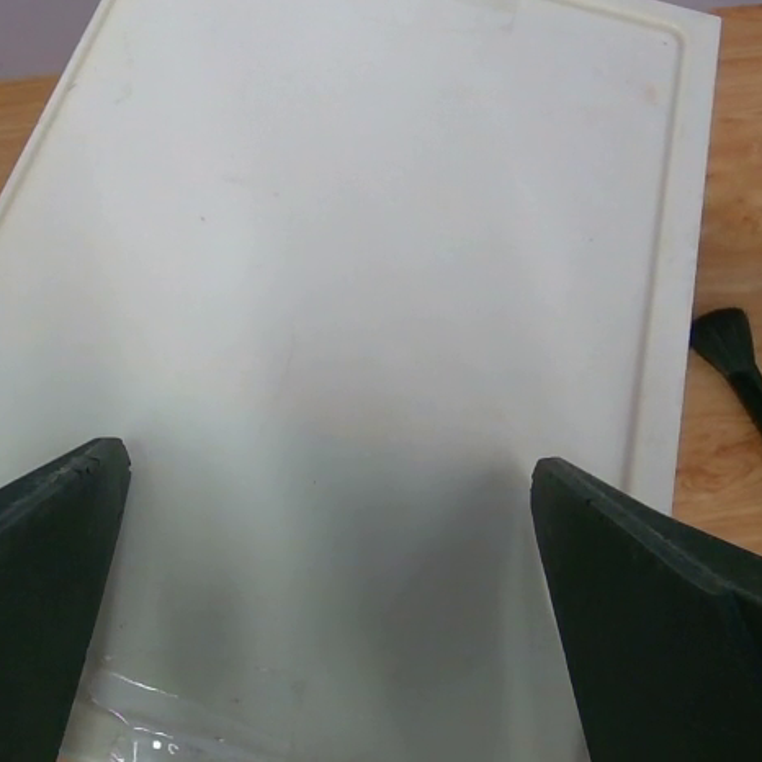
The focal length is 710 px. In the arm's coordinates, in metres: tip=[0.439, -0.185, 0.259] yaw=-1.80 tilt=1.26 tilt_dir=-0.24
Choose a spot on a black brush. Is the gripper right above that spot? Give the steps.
Black brush: at (720, 332)
Where the gripper would land: (327, 468)
Gap right in the image ≈ 0.246 m
Gap up in the image ≈ 0.152 m
Image right, in the arm's axes = (cos(yaw), sin(yaw)) = (cos(-1.80), sin(-1.80)) = (-0.227, -0.974)
Image up, in the arm's axes = (-sin(yaw), cos(yaw)) = (0.974, -0.227)
Move = gap right · image right + gap up · image up = 0.246 · (-0.227, -0.974) + 0.152 · (0.974, -0.227) = (0.092, -0.274) m
Goal = tip + move = (0.439, -0.185) + (0.092, -0.274) = (0.531, -0.459) m
Distance to move = √(0.092² + (-0.274)²) = 0.289 m
Lined up (within 0.02 m)? 0.289 ≥ 0.02, so no
